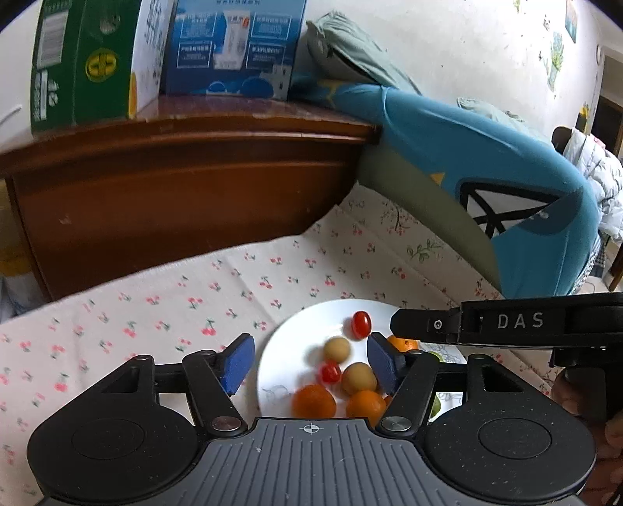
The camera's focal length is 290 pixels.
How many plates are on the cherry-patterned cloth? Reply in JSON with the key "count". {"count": 1}
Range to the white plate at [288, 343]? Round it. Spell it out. Twenty-five centimetres.
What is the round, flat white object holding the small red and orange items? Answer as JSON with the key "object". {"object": "plate"}
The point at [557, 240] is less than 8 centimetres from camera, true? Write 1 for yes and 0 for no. 0
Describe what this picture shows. A black gripper with blue-tipped fingers is held over a white plate of small round fruits on a cloth printed with red cherries, with a wooden piece of furniture holding two boxes behind it.
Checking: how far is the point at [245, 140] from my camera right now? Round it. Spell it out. Twenty-nine centimetres.
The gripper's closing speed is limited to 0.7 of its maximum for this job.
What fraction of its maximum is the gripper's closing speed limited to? 0.7 of maximum
